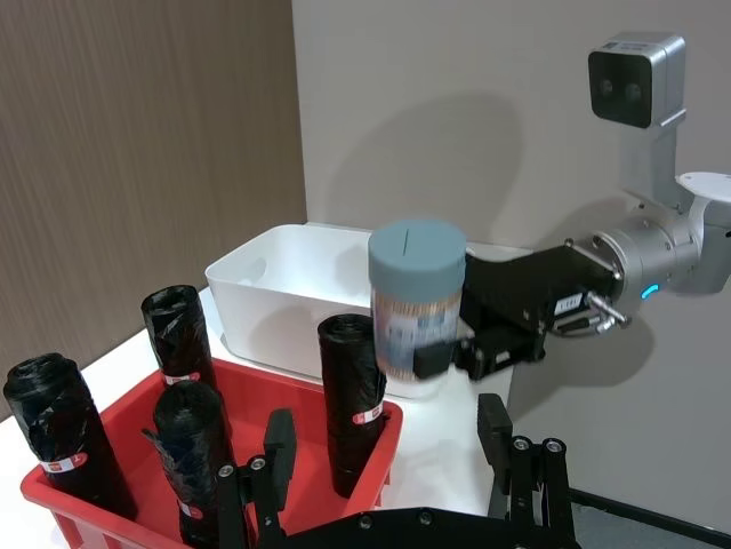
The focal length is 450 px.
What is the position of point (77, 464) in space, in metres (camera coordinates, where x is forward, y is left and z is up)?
(0.306, 0.200, -0.135)

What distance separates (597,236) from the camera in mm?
299

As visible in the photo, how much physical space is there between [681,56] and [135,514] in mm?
483

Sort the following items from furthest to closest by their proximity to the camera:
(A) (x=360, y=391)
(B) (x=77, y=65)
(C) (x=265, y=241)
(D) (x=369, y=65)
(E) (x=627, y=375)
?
(E) (x=627, y=375)
(D) (x=369, y=65)
(C) (x=265, y=241)
(B) (x=77, y=65)
(A) (x=360, y=391)

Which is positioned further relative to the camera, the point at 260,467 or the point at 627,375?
the point at 627,375

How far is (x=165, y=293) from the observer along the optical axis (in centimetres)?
37.5

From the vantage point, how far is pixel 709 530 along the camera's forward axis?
102.2 centimetres

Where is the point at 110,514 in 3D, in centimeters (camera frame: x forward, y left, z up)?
(29.0, 16.8, -16.0)

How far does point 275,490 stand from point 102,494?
0.848 feet

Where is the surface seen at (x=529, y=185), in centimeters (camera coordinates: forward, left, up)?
(84.0, -30.2, 15.5)

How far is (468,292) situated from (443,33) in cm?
67.9

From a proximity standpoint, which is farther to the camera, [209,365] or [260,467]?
[209,365]

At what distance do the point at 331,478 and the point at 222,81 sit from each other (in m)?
0.620

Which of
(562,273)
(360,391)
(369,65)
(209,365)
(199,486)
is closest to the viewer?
(199,486)

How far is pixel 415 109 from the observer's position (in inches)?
33.84

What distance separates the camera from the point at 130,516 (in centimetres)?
35.2

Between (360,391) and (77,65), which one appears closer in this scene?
(360,391)

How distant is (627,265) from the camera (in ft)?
0.935

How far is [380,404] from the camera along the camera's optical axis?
13.54 inches

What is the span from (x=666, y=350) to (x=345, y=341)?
85.4 centimetres

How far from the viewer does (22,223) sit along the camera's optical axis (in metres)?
0.468

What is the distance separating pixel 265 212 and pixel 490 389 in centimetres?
56.2

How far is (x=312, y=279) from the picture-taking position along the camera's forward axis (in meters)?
0.694
